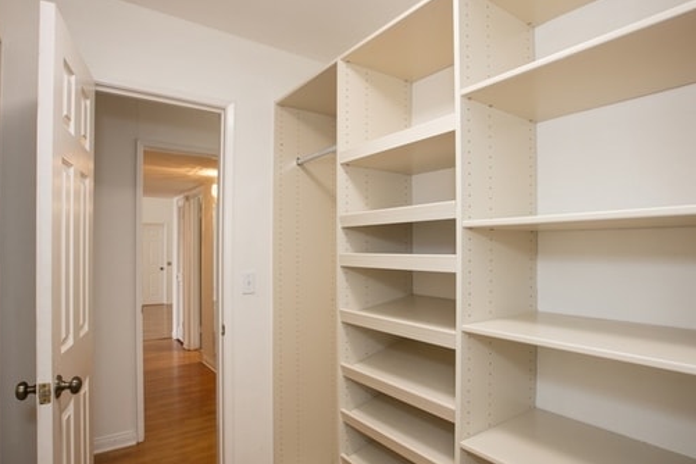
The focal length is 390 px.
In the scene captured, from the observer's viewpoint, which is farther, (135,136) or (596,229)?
(135,136)

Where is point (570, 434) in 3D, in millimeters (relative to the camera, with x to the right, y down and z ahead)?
(677, 616, 1131)

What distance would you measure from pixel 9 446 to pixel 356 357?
1431 millimetres

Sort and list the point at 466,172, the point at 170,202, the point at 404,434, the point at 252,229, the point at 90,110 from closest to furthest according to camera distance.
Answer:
the point at 466,172, the point at 404,434, the point at 90,110, the point at 252,229, the point at 170,202

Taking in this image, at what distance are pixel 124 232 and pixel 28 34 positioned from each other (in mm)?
1625

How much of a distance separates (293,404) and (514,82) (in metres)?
2.00

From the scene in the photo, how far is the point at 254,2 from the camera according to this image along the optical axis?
1871mm

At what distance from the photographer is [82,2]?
1.82m

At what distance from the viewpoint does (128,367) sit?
293 cm

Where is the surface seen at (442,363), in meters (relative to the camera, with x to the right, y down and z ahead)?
(0.40, 0.56, 1.61)

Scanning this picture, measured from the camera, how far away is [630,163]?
113cm

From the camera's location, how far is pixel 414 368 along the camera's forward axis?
1570mm

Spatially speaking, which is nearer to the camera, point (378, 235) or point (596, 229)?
point (596, 229)

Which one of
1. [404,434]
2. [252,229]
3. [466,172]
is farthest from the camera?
[252,229]

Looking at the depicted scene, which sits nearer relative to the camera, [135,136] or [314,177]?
[314,177]

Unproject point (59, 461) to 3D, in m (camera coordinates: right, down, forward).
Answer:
(-0.86, 0.69, 1.16)

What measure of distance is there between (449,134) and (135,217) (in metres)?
2.67

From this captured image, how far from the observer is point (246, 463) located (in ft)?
6.92

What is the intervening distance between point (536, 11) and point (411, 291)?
1258 mm

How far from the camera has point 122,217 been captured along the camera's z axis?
302cm

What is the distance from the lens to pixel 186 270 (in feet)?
18.5

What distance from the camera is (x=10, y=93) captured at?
5.38 ft

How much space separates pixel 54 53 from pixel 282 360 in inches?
66.8
